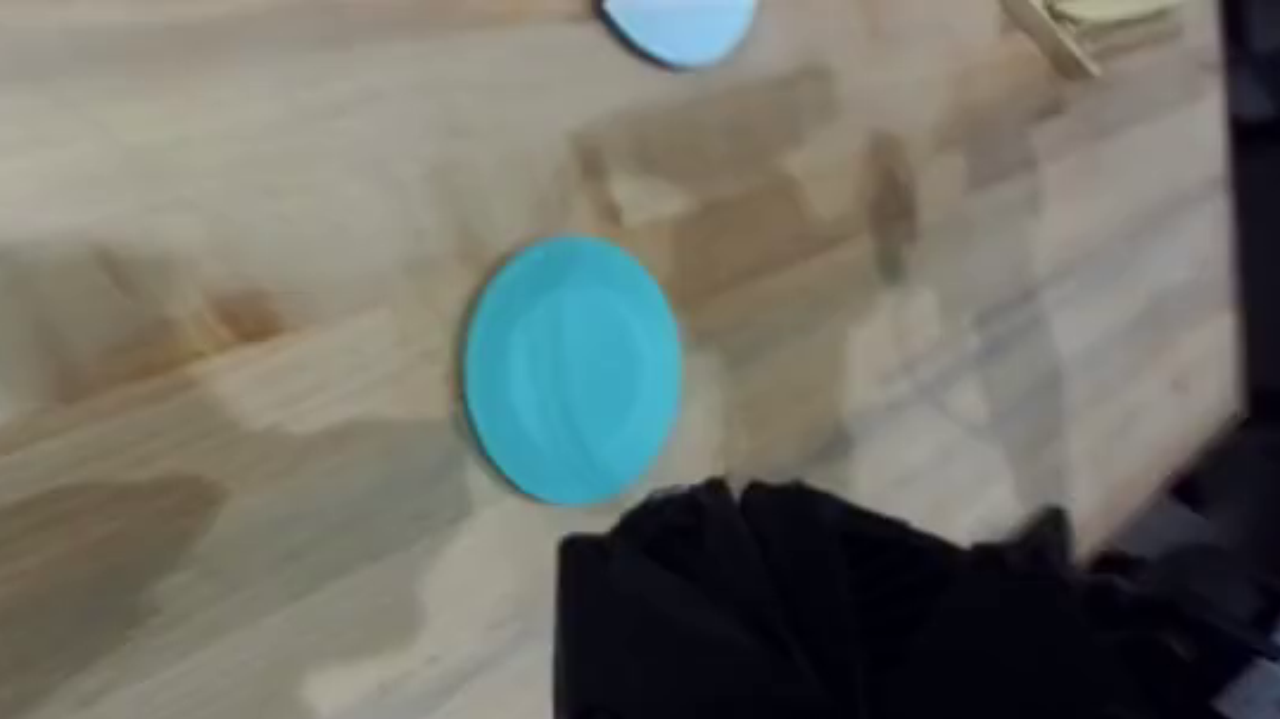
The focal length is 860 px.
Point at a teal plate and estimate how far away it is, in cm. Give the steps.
Pixel: (573, 368)
Edges: (562, 504), (577, 237)
Apparent size = √((577 − 562)² + (504 − 237)²) = 267 px
Real size ≈ 11.4 cm
Distance = focal length × real size ÷ apparent size = 860 × 11.4 ÷ 267 = 36.7 cm
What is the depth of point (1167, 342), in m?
0.747
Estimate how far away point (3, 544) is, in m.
0.256
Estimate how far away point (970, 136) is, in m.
0.552
